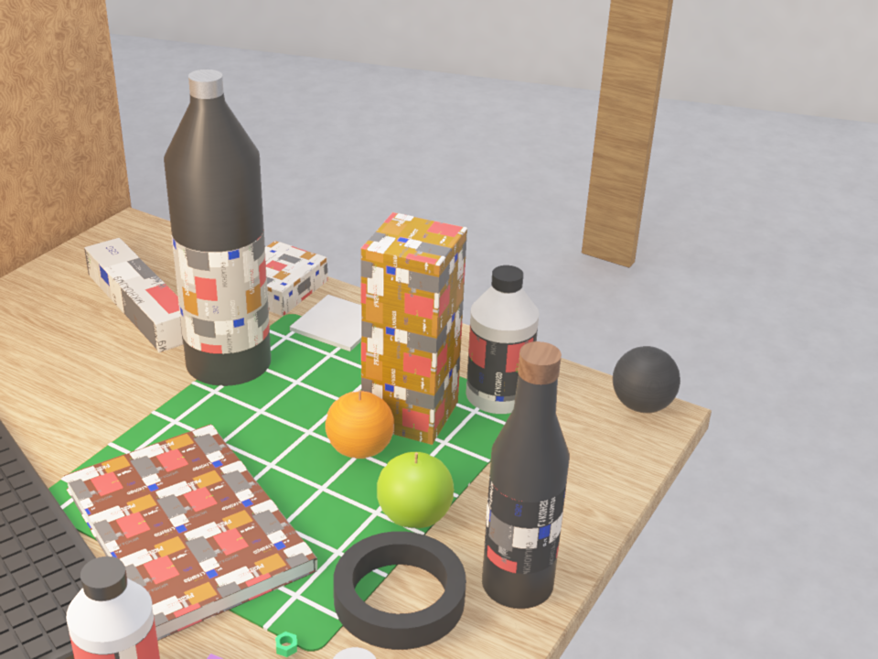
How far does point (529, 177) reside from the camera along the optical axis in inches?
139.51

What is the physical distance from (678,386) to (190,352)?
48.5cm

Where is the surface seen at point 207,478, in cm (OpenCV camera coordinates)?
(-20.6, 13.2, 103.1)

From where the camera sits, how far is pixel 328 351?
123.0 centimetres

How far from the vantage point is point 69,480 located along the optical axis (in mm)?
1023

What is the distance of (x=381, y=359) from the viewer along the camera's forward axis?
1073 mm

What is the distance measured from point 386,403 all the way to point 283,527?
6.80 inches

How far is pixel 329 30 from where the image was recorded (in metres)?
4.250

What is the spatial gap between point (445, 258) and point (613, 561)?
297 mm

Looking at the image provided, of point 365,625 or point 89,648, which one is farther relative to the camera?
point 365,625

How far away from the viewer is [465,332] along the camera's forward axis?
1273 mm

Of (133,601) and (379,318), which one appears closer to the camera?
(133,601)

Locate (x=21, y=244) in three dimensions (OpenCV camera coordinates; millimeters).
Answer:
(-488, -99, 1359)

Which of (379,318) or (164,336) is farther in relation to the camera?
(164,336)

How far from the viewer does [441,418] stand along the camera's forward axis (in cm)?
111.5

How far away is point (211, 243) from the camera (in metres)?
1.081

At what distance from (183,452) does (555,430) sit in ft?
1.234
